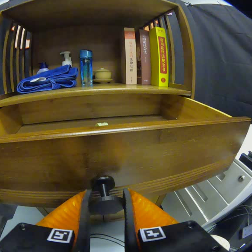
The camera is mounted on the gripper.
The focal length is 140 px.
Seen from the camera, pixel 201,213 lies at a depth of 40 cm.
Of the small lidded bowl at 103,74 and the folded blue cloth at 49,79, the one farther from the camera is the small lidded bowl.
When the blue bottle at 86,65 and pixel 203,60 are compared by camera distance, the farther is pixel 203,60.
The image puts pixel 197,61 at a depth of 92 cm.
